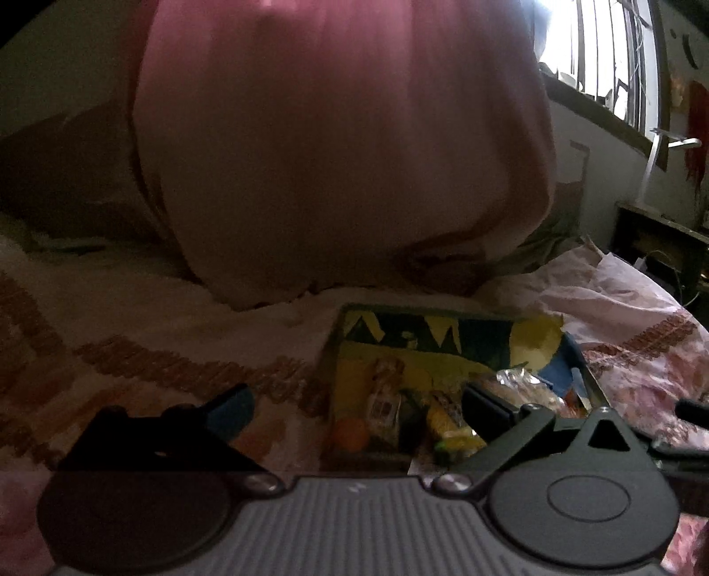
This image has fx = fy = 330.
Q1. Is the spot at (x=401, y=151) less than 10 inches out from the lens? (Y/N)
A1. N

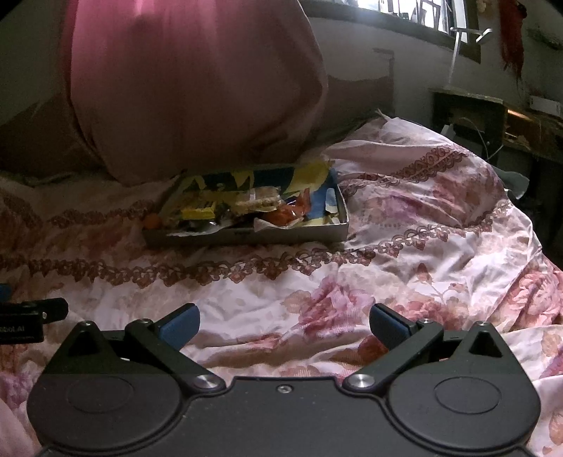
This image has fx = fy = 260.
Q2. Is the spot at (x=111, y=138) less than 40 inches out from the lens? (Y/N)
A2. Y

